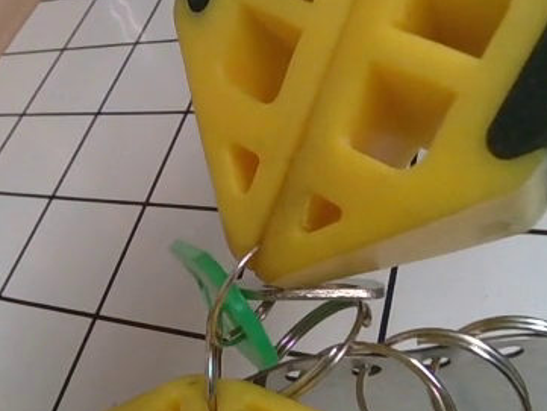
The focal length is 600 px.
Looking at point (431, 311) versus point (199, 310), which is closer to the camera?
point (431, 311)

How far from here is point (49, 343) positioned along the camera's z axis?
0.422 m

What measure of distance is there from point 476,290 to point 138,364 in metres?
0.215

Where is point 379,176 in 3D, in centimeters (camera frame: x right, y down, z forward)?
(1.2, -0.3, 6.9)

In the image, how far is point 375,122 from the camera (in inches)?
2.93

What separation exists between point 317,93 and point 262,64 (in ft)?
0.044

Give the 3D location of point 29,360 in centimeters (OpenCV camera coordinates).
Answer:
(-17.6, 11.2, 41.8)

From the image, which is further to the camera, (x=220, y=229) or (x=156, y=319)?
(x=220, y=229)

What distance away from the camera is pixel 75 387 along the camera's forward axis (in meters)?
0.395

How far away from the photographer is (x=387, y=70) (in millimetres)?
68

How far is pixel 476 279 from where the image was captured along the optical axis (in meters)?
0.366

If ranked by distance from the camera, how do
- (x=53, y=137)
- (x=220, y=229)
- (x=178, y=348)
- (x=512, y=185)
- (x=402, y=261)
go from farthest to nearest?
(x=53, y=137) → (x=220, y=229) → (x=178, y=348) → (x=402, y=261) → (x=512, y=185)

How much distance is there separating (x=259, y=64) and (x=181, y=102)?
470 millimetres

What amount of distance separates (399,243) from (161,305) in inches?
14.16

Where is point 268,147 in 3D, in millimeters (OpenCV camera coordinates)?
(-1, -7, 75)

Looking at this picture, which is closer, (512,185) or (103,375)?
(512,185)

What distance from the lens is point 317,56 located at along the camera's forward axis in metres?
0.070

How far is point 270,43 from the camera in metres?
0.080

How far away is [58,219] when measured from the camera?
0.495 m

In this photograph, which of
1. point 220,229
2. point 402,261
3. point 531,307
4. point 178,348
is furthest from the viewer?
point 220,229

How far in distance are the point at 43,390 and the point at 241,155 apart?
381 millimetres

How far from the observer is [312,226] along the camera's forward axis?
0.252 feet
